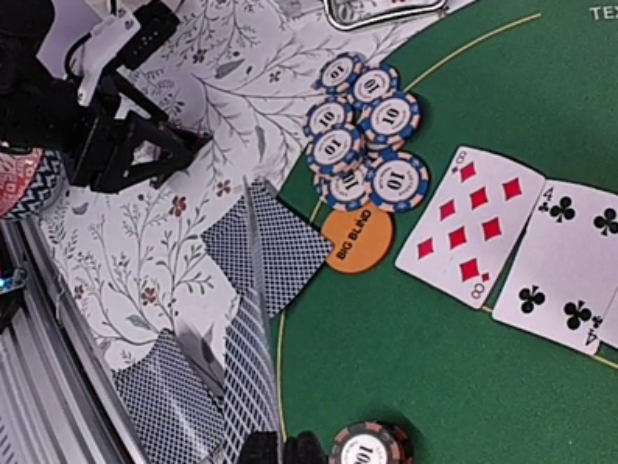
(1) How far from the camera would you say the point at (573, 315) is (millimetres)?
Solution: ~246 millimetres
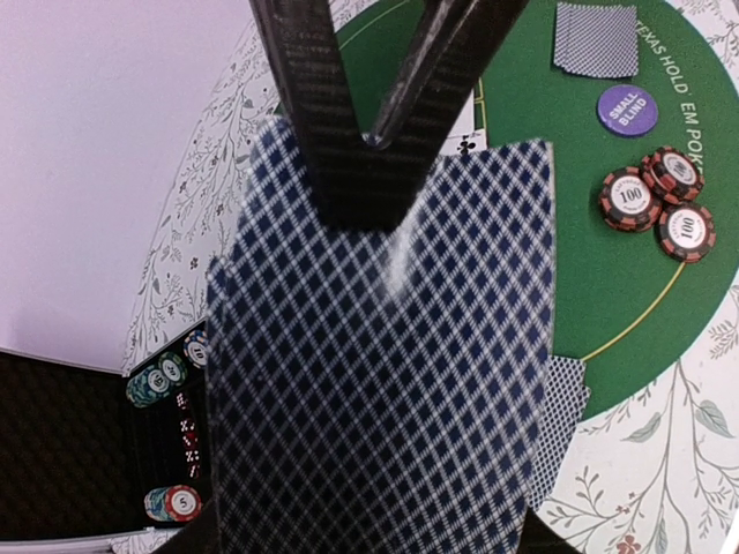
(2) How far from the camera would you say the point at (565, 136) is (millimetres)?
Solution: ~252 millimetres
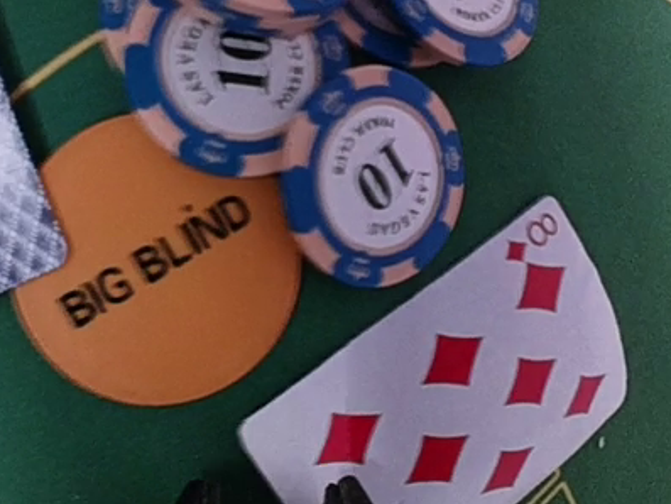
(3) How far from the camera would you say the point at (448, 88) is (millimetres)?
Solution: ~115 millimetres
